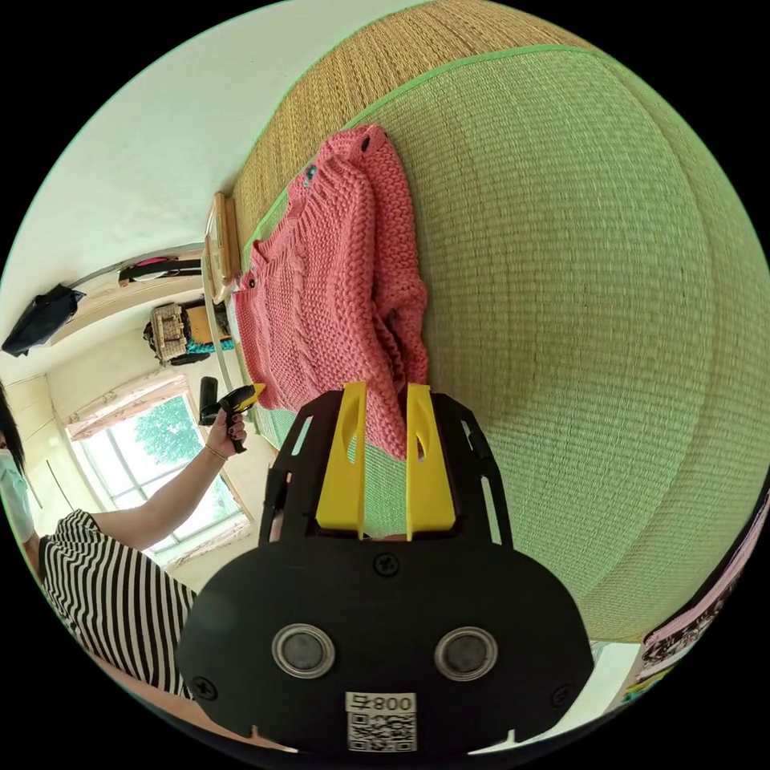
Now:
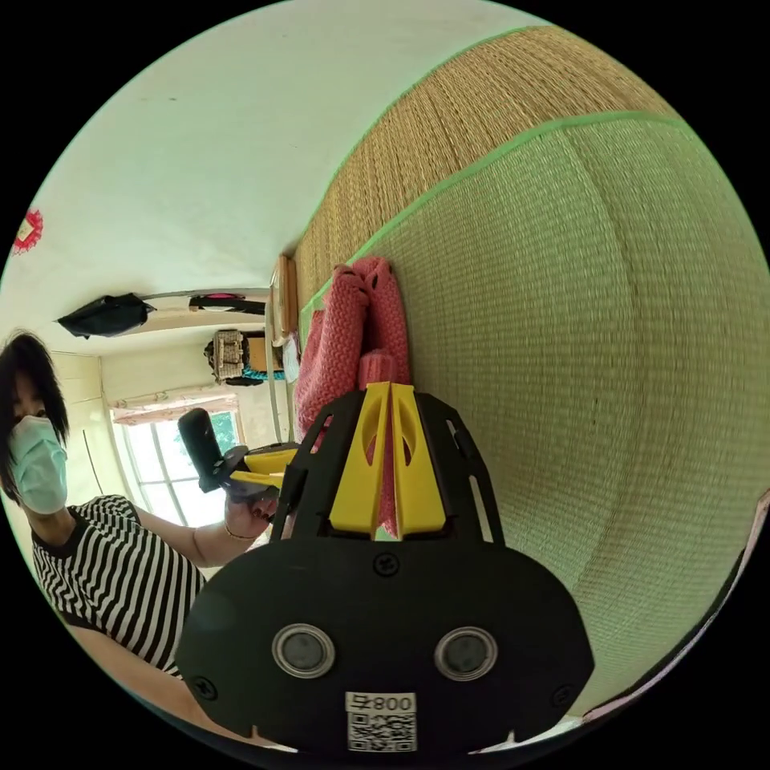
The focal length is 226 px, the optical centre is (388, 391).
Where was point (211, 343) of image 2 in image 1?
[149, 324]
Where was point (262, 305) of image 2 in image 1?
[198, 262]
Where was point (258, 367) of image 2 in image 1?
[202, 340]
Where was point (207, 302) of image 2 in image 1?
[137, 272]
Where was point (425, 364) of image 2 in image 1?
[449, 243]
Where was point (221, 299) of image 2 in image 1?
[152, 265]
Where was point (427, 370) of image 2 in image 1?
[452, 250]
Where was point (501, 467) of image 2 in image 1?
[582, 362]
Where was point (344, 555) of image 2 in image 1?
on the gripper
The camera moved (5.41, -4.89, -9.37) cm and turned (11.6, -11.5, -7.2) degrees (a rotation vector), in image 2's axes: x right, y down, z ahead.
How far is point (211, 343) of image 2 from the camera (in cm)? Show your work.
In image 1: (149, 324)
Lens distortion: too large to triangulate
Estimated depth ~ 212.6 cm
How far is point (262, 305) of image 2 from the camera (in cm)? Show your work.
In image 1: (198, 262)
Lens distortion: too large to triangulate
Estimated depth ~ 113.4 cm
